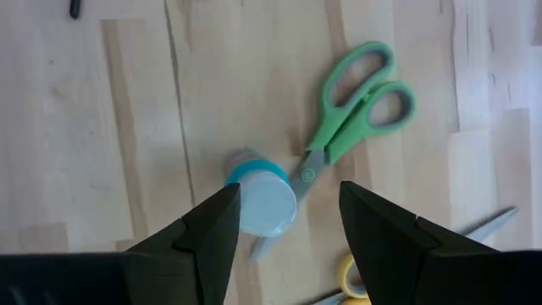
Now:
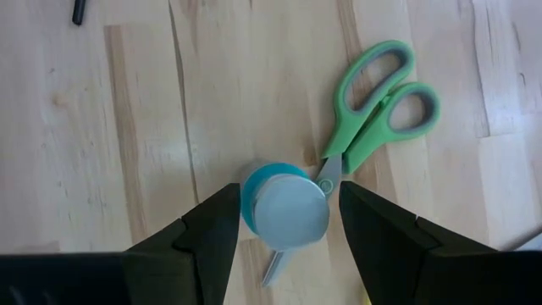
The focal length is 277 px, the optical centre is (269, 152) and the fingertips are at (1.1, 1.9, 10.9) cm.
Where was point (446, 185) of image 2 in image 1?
[417, 176]
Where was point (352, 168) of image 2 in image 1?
[333, 159]
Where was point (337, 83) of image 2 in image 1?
[322, 81]
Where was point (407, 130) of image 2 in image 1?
[385, 125]
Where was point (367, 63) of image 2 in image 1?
[350, 62]
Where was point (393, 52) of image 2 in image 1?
[375, 52]
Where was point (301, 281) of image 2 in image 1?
[284, 259]
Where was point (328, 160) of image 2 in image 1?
[311, 152]
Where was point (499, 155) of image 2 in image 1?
[466, 149]
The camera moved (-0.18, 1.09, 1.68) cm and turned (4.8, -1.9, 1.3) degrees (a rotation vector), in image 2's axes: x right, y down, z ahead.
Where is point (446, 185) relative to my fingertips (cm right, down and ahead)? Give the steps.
Same point in image 1: (417, 176)
Lens distortion: small
Without the rotation = (417, 176) rotated by (-4.8, 1.9, -1.3) degrees = (431, 197)
Disparity in x = 431 - 446 = -15 px
Pixels from centre = 431 - 269 = 162 px
Depth = (focal length * move right - pixels from centre * move ahead) / disparity = (277 * (-0.18) - 162 * 1.68) / (-15) = (-49.86 - 272.16) / (-15) = -322.02 / (-15) = 21.5 cm
Right of the camera ~ 14.0 cm
Down from the camera ~ 2.7 cm
From the fingertips = (right, down, depth) - fingertips = (14.0, 2.7, 21.5) - (1.1, 1.9, 10.9) = (12.9, 0.8, 10.6) cm
Would the fingertips close on that exact spot? no
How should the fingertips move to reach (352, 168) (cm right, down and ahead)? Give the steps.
Same point in image 1: (333, 159)
Lens distortion: small
Without the rotation = (333, 159) rotated by (-4.8, 1.9, -1.3) degrees = (344, 181)
Disparity in y = 181 - 168 = 13 px
Pixels from centre = 181 - 152 = 29 px
Depth = (focal length * move down - pixels from centre * move ahead) / disparity = (277 * 1.09 - 29 * 1.68) / 13 = (301.93 - 48.72) / 13 = 253.21 / 13 = 19.5 cm
Right of the camera = (x - centre x) * depth / focal length = (352 - 269) * 19.5 / 277 = 5.8 cm
Down from the camera = (y - centre y) * depth / focal length = (168 - 152) * 19.5 / 277 = 1.1 cm
From the fingertips = (right, down, depth) - fingertips = (5.8, 1.1, 19.5) - (1.1, 1.9, 10.9) = (4.7, -0.8, 8.6) cm
Would the fingertips close on that exact spot? no
